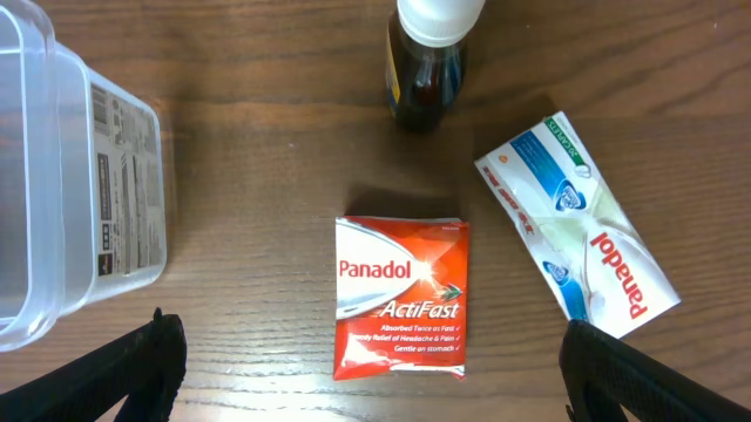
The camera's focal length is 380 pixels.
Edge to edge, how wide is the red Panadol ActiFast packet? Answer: Best guess: 67 millimetres.
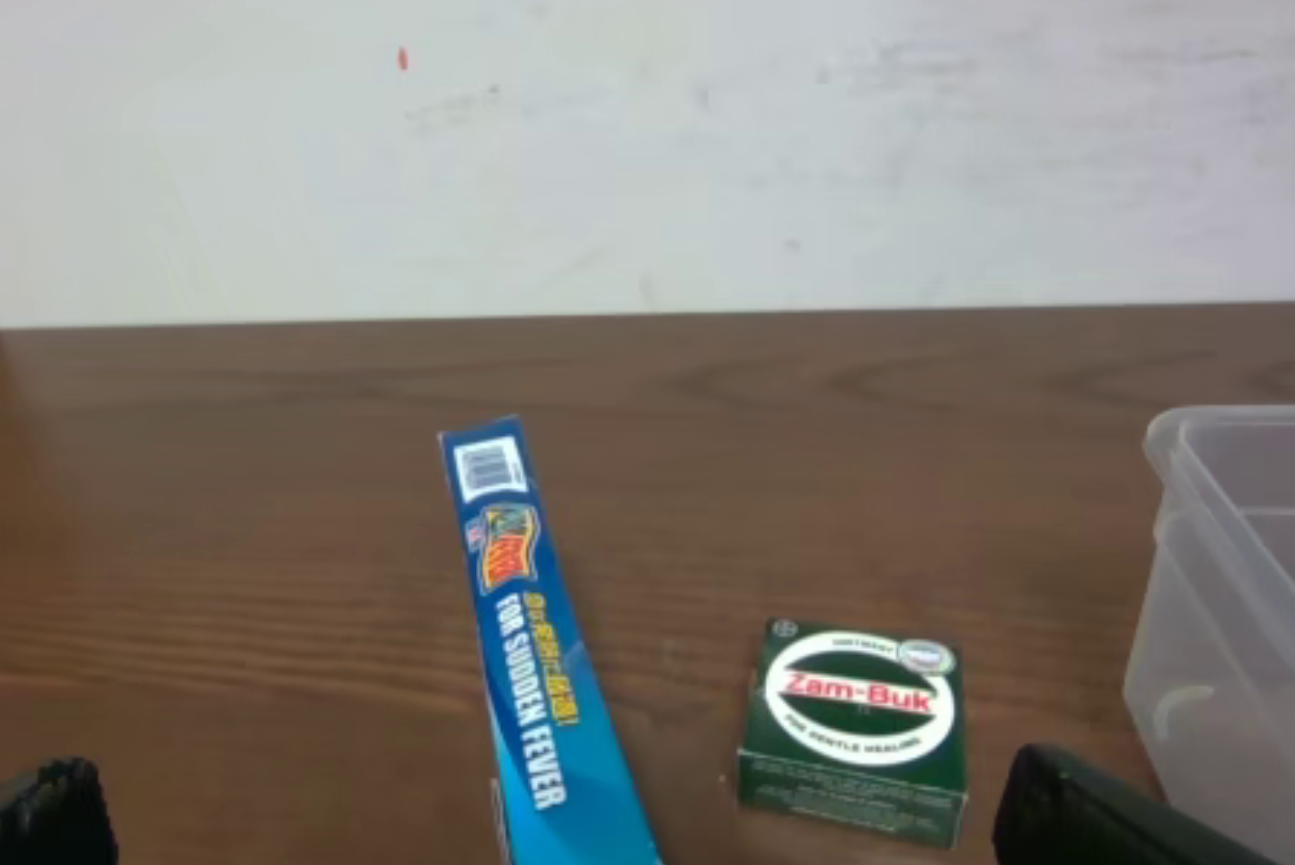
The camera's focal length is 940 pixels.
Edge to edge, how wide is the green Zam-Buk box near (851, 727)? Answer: Best guess: 62 millimetres.
